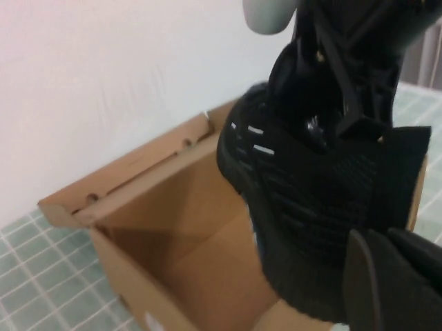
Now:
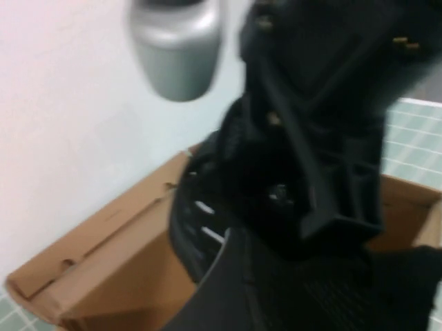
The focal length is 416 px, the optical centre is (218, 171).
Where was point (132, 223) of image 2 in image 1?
[151, 170]
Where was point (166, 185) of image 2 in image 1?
[185, 141]
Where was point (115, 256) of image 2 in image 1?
[141, 186]
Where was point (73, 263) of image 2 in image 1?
[97, 197]
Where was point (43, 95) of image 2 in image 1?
[86, 44]
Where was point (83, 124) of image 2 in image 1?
[117, 76]
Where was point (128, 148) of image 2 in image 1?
[153, 105]
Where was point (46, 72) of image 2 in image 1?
[91, 24]
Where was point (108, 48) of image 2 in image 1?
[146, 9]
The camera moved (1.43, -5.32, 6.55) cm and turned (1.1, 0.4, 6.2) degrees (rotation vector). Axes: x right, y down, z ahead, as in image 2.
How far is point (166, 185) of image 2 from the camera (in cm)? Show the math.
Same point in image 1: (185, 141)
Lens distortion: small
With the camera's turn undone = (185, 141) rotated by (-1.1, -0.4, -6.2) degrees = (180, 153)
Parallax in y = 153 - 185 = -32 px
Pixels from centre = 153 - 171 = -18 px
Depth = (focal length * move down - pixels from centre * move ahead) / parallax = (416 * (-5.32) - (-18) * 6.55) / (-32) = (-2213.12 - (-117.9)) / (-32) = -2095.22 / (-32) = 65.5 cm
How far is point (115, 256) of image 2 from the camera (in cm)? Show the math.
Same point in image 1: (141, 186)
Lens distortion: small
With the camera's turn undone = (141, 186) rotated by (-1.1, -0.4, -6.2) degrees = (140, 202)
Parallax in y = 202 - 256 = -54 px
Pixels from centre = 202 - 171 = 31 px
Depth = (focal length * move down - pixels from centre * move ahead) / parallax = (416 * (-5.32) - 31 * 6.55) / (-54) = (-2213.12 - 203.05) / (-54) = -2416.17 / (-54) = 44.7 cm
